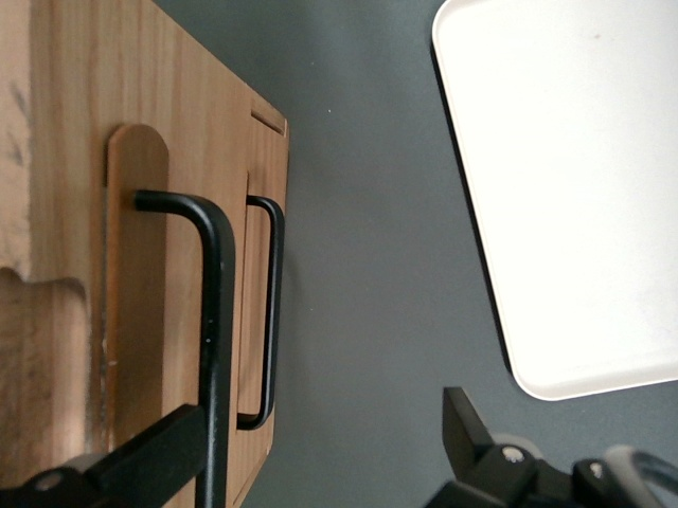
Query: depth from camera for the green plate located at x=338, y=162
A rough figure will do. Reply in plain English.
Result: I can't see the green plate here.
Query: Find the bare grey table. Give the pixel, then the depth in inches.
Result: x=361, y=265, 16 inches
